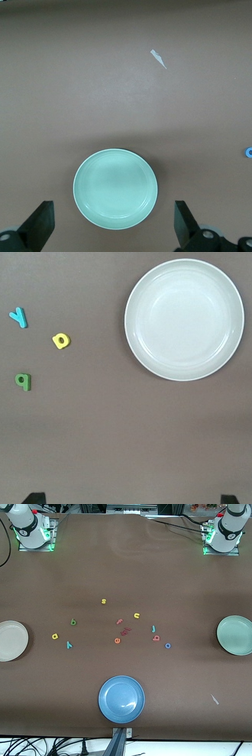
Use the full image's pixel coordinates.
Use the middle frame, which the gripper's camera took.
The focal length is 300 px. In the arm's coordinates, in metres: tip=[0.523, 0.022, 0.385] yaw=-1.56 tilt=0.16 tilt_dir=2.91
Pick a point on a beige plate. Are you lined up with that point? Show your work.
Beige plate: at (184, 320)
Spot straight below the gripper: (154, 371)
Error right in the picture ≈ 0.051 m
Error up in the picture ≈ 0.086 m
Picture right, in the arm's axes = (cos(yaw), sin(yaw)) = (cos(-1.56), sin(-1.56)) = (0.011, -1.000)
Picture up, in the arm's axes = (-sin(yaw), cos(yaw)) = (1.000, 0.011)
Move = error right * picture right + error up * picture up = 0.051 * (0.011, -1.000) + 0.086 * (1.000, 0.011) = (0.087, -0.050) m
New position = tip + move = (0.523, 0.022) + (0.087, -0.050) = (0.610, -0.028) m
Distance to move = sqrt(0.087^2 + (-0.050)^2) = 0.100 m
Lined up (within 0.02 m)? 0.100 >= 0.02, so no
